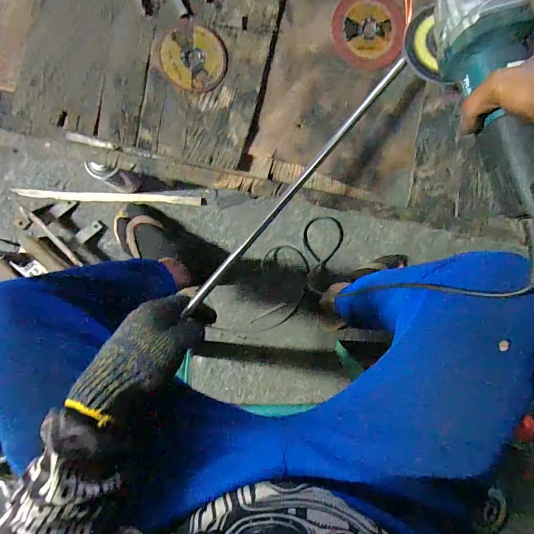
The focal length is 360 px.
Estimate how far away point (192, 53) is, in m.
0.401
